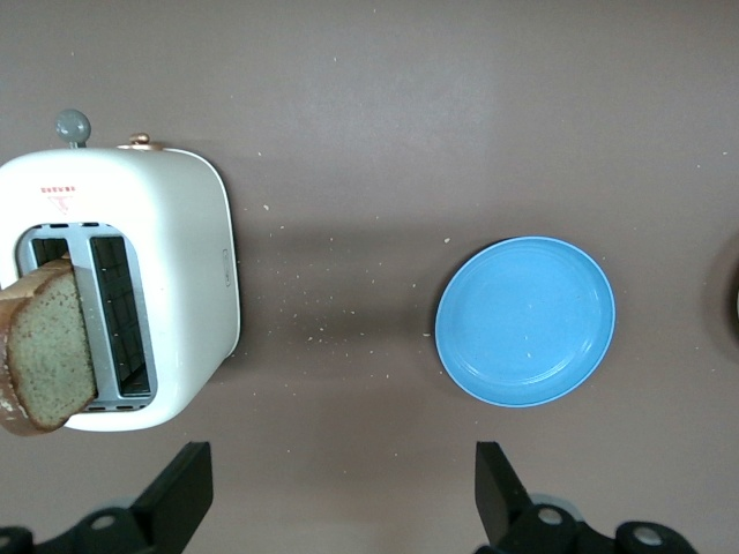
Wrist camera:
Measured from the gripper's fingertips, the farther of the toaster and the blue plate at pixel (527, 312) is the blue plate.
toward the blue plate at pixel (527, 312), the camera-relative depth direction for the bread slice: farther
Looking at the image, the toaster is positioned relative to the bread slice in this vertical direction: up.
